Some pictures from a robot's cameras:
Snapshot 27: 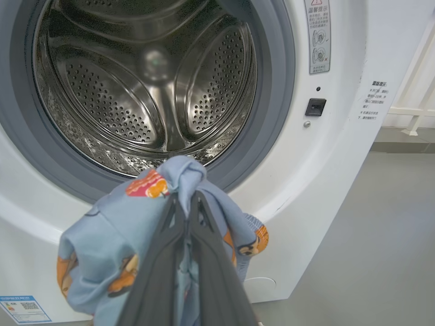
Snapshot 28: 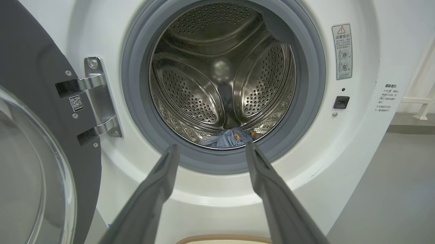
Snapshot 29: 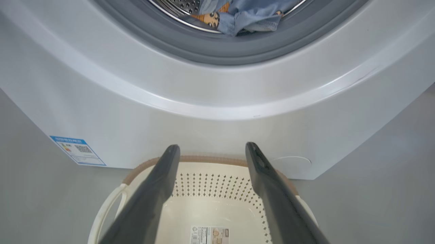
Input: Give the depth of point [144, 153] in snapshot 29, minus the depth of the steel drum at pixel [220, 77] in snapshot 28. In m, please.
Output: -0.267 m
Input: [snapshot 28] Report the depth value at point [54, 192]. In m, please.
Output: 0.167 m
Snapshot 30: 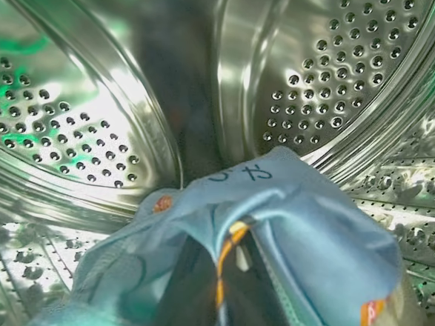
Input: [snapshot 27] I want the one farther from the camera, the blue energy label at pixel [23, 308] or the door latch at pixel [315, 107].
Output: the blue energy label
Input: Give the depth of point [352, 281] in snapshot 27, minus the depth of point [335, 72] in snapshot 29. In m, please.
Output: 0.399 m
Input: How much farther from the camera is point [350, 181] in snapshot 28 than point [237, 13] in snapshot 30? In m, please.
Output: 0.070 m
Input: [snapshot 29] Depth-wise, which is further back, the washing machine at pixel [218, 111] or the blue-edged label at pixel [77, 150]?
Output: the blue-edged label
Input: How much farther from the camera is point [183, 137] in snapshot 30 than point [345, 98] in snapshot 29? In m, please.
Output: 0.119 m
